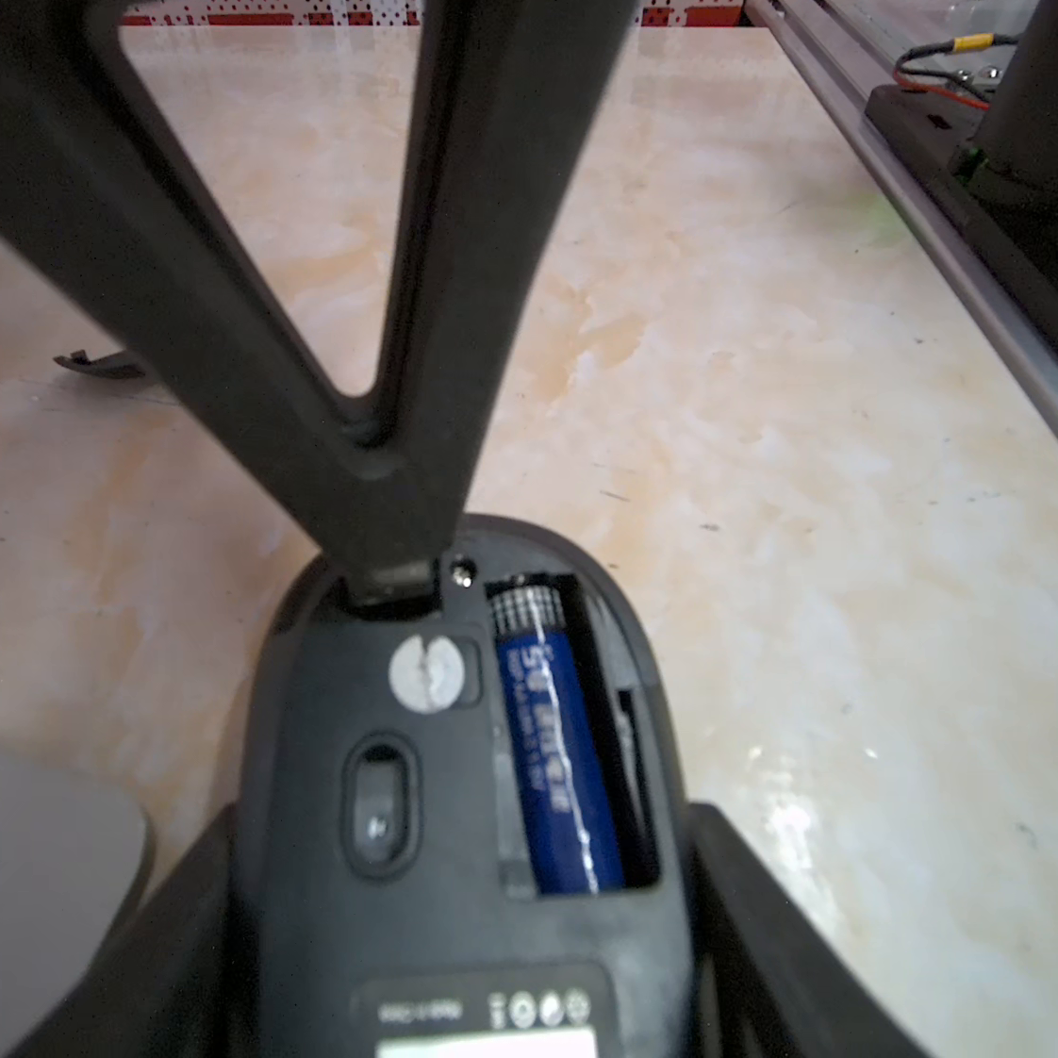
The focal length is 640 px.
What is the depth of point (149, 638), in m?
0.126
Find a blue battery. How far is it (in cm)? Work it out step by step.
Location: (570, 832)
Endpoints: (513, 747), (591, 733)
Apparent span = sqrt((591 - 513)^2 + (747 - 733)^2) = 79 px
Actual span ≈ 1.0 cm
Depth = focal length * actual span / apparent span = 640 * 1.0 / 79 = 8.1 cm
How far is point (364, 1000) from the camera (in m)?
0.065
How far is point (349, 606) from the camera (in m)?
0.090
